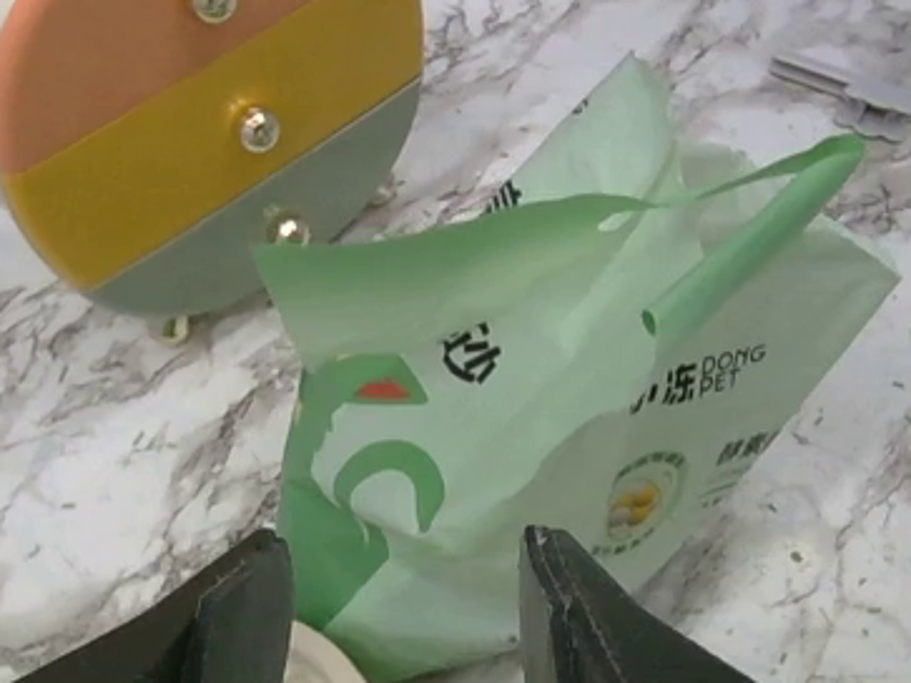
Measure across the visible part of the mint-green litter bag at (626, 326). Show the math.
Real span ≈ 24.3 cm
Edges: (281, 503), (829, 223)
Span in the image = √((829 − 281)² + (503 − 223)²) = 615 px
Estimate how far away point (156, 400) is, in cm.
56.4
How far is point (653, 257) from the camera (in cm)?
31.0
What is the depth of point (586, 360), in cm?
32.0
